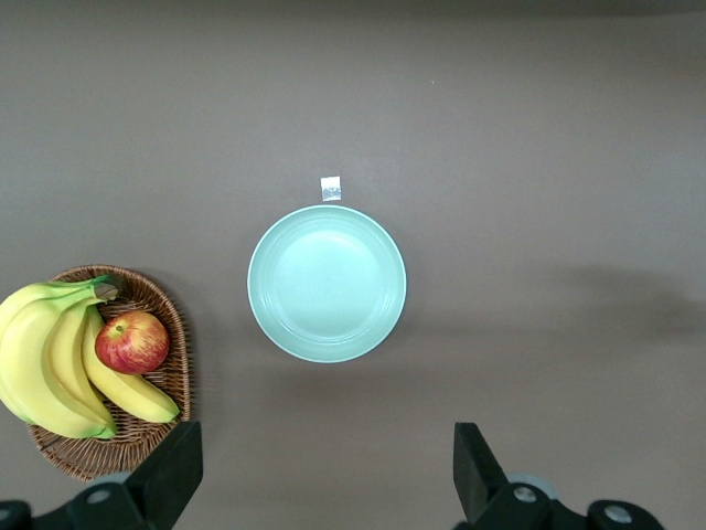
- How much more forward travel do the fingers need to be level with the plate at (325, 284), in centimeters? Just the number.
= 38.6
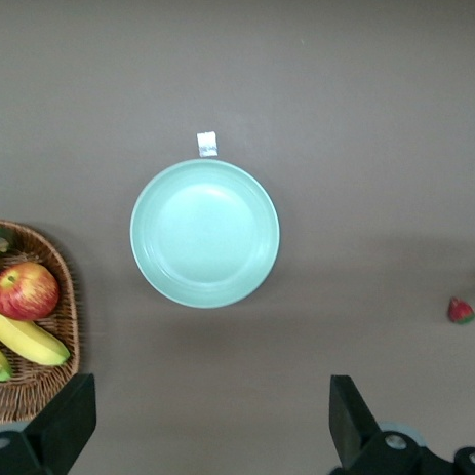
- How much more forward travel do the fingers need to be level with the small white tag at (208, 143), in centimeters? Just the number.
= 38.0
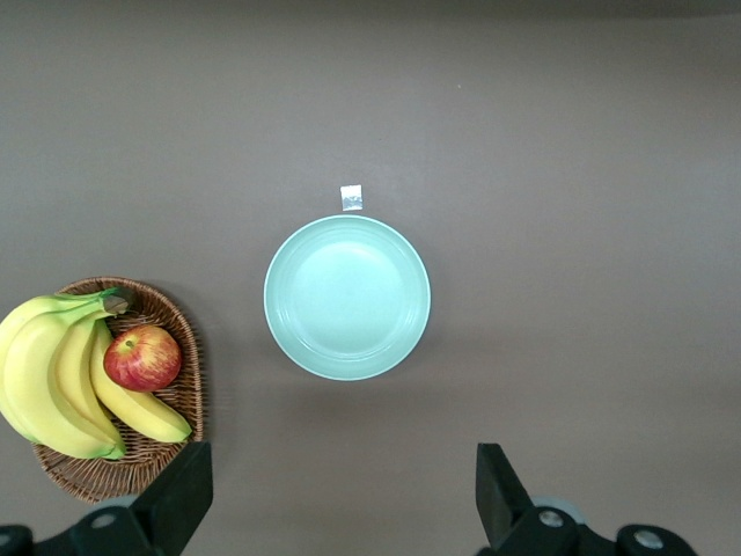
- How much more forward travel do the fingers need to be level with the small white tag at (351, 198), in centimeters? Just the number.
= 38.6
